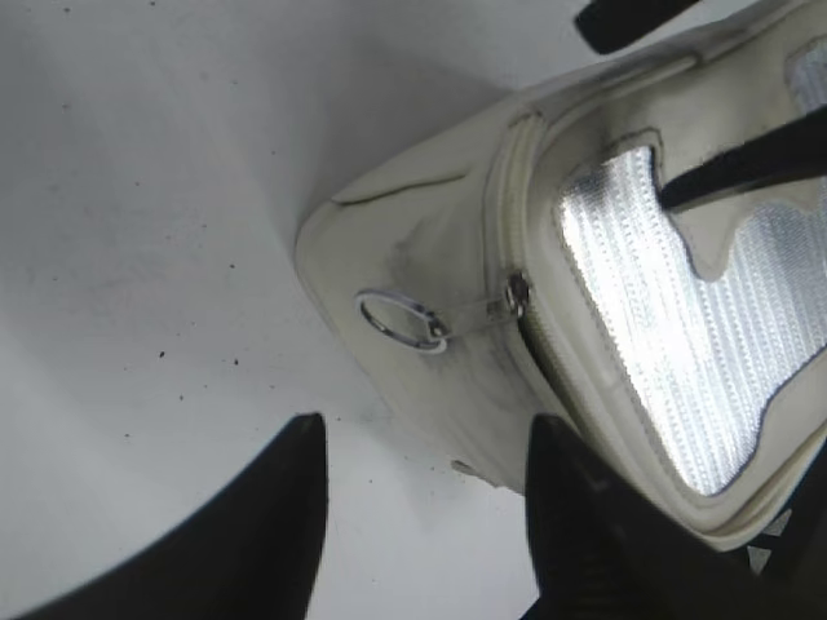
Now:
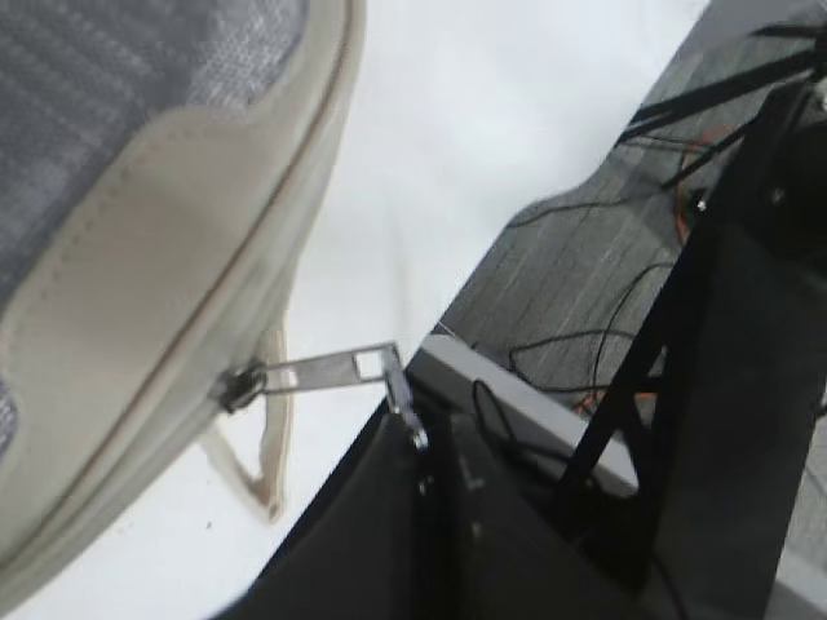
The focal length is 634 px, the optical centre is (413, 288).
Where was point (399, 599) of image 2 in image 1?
on the gripper
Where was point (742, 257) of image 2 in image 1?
out of view
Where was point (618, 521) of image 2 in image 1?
out of view
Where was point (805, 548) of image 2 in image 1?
out of view
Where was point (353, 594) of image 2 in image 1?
on the gripper
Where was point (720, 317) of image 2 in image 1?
out of view
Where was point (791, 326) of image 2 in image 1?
out of view
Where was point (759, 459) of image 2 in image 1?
out of view
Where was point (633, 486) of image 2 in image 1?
out of view
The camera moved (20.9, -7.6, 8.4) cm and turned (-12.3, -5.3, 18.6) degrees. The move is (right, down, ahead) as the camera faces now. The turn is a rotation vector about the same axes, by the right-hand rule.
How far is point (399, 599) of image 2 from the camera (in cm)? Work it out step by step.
Match in image 1: it moves with the camera, so can't triangulate
Estimated depth ~ 6.5 cm
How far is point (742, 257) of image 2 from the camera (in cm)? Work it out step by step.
Match in image 1: out of view, so can't triangulate
Estimated depth ~ 37.6 cm
